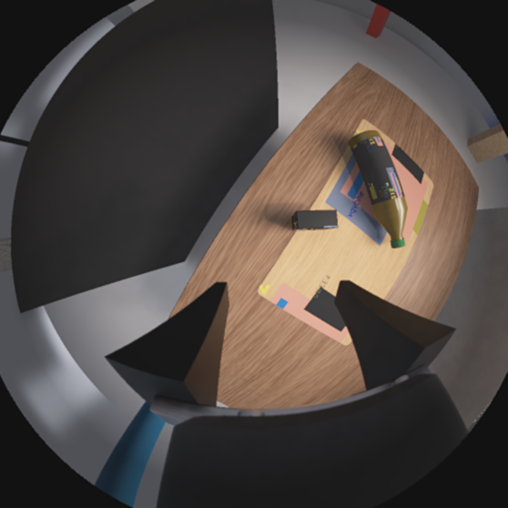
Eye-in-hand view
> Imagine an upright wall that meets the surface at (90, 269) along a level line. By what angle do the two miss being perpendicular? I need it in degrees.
90
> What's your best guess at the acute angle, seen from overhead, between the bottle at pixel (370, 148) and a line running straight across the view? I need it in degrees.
74
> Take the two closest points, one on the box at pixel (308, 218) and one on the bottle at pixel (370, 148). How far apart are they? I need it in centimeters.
9
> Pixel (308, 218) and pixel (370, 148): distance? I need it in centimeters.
18
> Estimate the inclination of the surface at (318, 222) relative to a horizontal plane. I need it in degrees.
0
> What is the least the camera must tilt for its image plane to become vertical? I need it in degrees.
81
